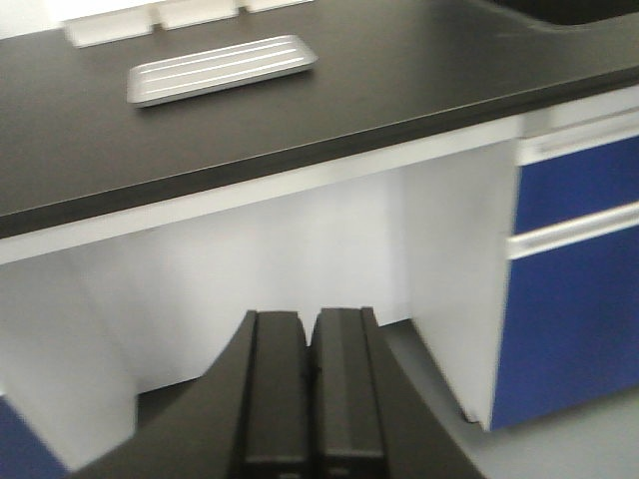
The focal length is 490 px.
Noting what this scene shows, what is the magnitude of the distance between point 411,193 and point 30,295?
0.69 m

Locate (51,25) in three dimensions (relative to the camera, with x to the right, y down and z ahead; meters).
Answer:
(-0.522, -0.392, 1.009)

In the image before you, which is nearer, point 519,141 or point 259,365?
point 259,365

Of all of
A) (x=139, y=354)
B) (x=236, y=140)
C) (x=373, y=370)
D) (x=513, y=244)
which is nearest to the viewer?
(x=373, y=370)

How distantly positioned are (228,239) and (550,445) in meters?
0.80

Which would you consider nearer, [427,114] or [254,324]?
[254,324]

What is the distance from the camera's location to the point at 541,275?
2.326 feet

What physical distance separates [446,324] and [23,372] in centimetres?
76.1

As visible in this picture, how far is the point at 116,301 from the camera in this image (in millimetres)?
1057

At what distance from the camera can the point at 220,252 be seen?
104.5 cm

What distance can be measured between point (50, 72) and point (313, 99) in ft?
1.47

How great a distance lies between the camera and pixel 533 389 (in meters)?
0.92

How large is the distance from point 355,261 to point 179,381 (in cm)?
54.7

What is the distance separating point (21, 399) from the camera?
636mm

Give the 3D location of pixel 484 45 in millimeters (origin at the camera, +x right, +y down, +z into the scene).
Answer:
(222, -218, 626)

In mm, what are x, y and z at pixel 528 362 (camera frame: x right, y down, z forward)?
(378, 249, 854)

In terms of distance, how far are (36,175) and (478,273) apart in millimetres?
624

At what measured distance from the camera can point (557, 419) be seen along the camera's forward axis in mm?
1066

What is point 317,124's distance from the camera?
1.680 ft

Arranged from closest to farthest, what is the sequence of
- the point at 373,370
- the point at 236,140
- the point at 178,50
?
the point at 373,370 < the point at 236,140 < the point at 178,50

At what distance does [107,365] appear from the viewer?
3.231 feet

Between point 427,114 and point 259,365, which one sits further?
point 427,114

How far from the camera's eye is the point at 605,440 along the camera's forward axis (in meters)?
1.02
